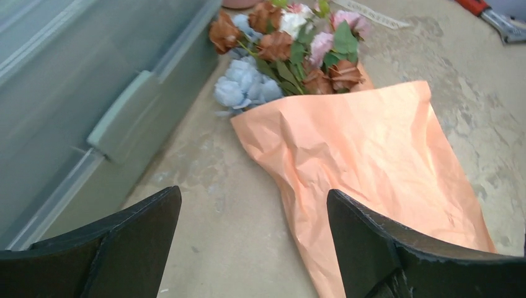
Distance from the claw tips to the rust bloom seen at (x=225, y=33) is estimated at 27 centimetres.
